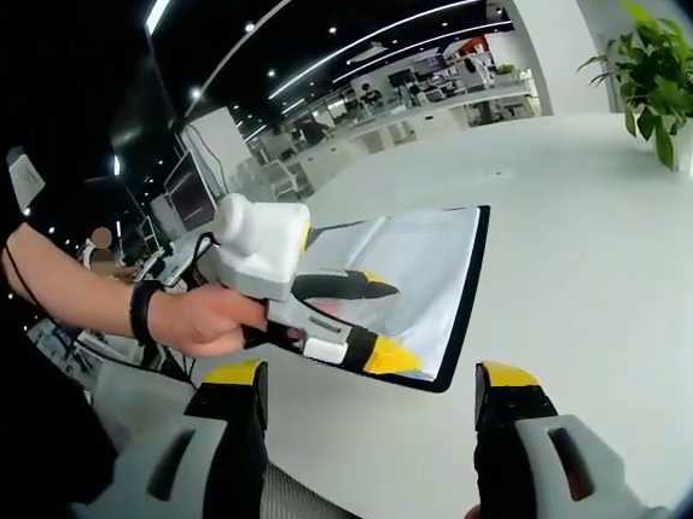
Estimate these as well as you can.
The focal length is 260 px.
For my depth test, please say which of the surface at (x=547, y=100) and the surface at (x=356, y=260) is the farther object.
The surface at (x=547, y=100)

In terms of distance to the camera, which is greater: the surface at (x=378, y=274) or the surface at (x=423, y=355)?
The surface at (x=378, y=274)

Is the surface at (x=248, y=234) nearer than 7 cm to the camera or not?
Nope

